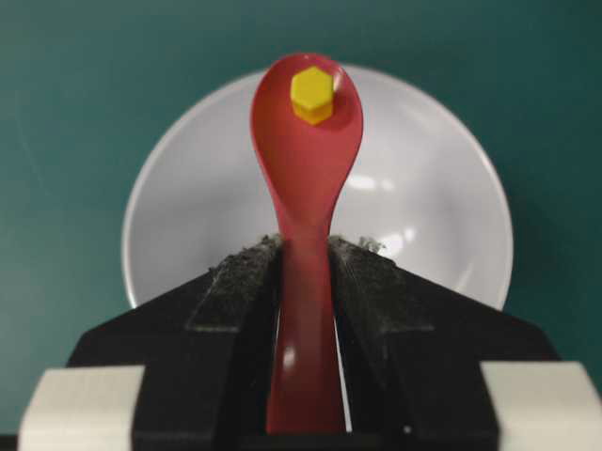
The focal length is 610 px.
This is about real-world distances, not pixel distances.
Point <385, 193> is how far from point <595, 262>? Tell me briefly.
Somewhere around 10.8 cm.
Between point <53, 239> and point <174, 168>, how far is it? Tell me briefly.
I get 10.4 cm.
Along the camera's viewing axis, how much farther is point <53, 239> than point <174, 168>? Tell me briefly.
6.1 cm farther.
How far is point <385, 193> from where the picture was taken? Tell me briefly.
The camera is 31.3 cm from point <385, 193>.
